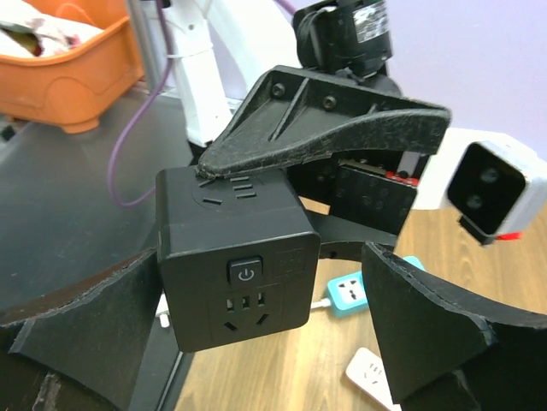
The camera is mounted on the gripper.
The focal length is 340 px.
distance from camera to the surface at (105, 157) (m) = 0.681
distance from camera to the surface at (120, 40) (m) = 0.682
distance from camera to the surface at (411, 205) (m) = 0.204
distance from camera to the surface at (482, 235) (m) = 0.190
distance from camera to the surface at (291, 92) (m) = 0.189
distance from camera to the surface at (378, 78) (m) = 0.264
